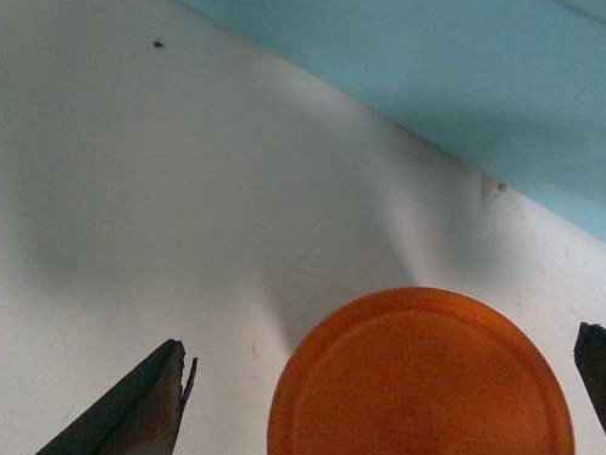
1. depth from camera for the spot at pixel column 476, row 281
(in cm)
15.8
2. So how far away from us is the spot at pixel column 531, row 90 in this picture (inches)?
4.3
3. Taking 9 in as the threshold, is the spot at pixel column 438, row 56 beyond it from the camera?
nope
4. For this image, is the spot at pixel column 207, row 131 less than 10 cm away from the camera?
nope
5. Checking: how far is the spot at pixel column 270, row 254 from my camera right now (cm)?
16.4
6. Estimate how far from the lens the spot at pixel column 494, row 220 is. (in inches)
6.4
